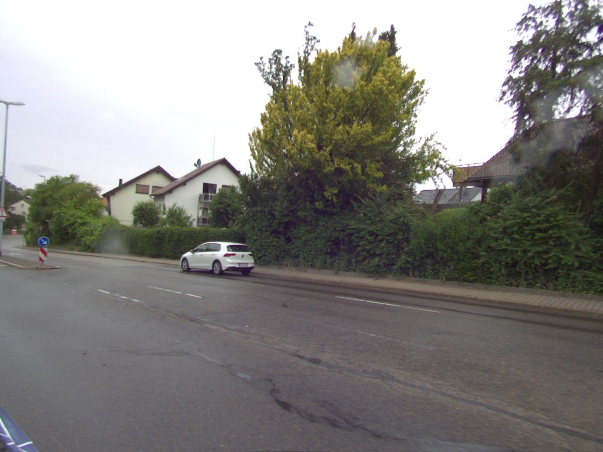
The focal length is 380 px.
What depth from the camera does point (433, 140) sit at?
1691 cm

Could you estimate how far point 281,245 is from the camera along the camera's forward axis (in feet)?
64.8

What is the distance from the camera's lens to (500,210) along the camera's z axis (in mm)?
14036

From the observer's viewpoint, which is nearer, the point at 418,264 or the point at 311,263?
the point at 418,264

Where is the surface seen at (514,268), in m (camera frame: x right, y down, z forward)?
(6.89, 1.33, 12.35)

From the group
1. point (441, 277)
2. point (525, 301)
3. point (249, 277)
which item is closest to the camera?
point (525, 301)

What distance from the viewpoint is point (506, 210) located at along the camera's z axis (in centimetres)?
1221

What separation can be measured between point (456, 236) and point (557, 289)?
3293 millimetres

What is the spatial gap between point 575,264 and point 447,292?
3.74 meters

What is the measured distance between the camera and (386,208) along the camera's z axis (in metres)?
15.9

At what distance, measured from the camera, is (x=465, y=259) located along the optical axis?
1333 centimetres

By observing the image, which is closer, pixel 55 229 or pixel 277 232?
pixel 277 232

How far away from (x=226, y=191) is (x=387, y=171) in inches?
1033

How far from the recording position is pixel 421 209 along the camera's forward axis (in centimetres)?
1590

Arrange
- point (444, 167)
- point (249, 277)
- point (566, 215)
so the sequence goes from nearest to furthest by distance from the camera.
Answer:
point (566, 215) < point (249, 277) < point (444, 167)

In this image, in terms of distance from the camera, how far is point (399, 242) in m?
15.2

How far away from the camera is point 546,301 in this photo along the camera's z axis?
404 inches

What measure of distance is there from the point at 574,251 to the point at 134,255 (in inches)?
1188

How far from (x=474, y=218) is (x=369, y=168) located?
191 inches

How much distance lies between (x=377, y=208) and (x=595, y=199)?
7.29 metres

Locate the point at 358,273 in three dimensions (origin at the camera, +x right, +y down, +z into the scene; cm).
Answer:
(242, 197, 1611)

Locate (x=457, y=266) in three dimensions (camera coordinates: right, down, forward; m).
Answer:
(5.53, 1.41, 13.50)

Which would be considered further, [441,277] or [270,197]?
[270,197]
